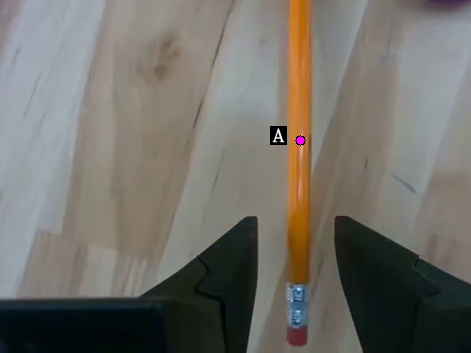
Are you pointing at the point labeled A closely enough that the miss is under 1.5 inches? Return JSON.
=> {"result": true}
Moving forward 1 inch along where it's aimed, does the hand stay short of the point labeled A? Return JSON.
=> {"result": false}
